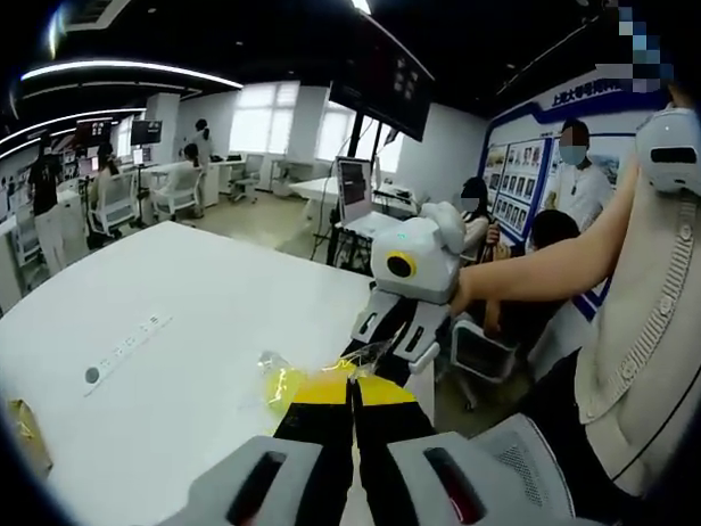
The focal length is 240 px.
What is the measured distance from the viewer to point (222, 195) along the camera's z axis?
4.267 m

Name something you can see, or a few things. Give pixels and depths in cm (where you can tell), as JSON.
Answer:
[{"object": "power strip", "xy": [123, 354]}, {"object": "bagged block", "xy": [280, 381], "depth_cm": 32.6}]

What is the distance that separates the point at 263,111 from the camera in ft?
13.898

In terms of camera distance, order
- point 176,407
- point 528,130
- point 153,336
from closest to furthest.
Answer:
point 176,407 → point 153,336 → point 528,130

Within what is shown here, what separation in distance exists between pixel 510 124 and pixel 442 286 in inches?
147.65

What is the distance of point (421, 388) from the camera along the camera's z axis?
39.9 cm

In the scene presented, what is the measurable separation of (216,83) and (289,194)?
3.364m

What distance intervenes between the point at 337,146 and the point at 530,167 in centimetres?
354.0

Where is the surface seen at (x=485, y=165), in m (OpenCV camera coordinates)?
(2.336, -1.699, 3.476)

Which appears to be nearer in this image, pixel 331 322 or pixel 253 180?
pixel 331 322

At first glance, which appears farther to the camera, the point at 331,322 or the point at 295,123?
the point at 295,123

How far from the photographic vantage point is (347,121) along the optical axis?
417.7 cm

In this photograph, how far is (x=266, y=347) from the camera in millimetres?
430

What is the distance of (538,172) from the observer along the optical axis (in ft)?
5.742

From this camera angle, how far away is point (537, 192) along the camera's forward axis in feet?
5.831

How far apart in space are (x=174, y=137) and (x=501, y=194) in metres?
7.328

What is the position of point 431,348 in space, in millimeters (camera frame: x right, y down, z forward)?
(68, 71, 184)

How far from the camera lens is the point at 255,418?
29.1 cm
